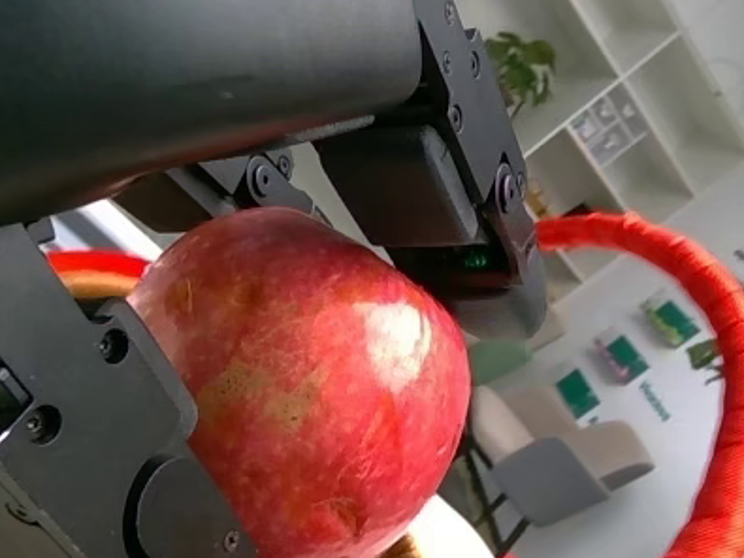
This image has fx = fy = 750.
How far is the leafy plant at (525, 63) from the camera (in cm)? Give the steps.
Real size ≈ 37.7 cm
Opposite edges: (513, 32), (540, 103)
Apparent size = sqrt((540 - 513)^2 + (103 - 32)^2) = 76 px
Depth = focal length * real size / apparent size = 750 * 37.7 / 76 = 372.0 cm
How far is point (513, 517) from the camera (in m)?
3.017
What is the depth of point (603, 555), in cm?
285.6
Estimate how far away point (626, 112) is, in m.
3.764
